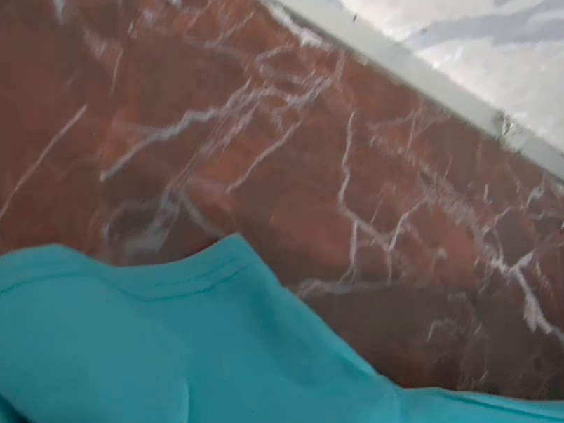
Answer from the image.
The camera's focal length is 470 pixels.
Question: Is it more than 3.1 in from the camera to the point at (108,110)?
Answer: Yes

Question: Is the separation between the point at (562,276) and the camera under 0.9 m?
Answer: Yes

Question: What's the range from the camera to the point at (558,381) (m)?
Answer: 0.407 m

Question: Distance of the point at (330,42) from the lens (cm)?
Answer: 28.1 cm

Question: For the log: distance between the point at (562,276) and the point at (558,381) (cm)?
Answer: 7.3 cm

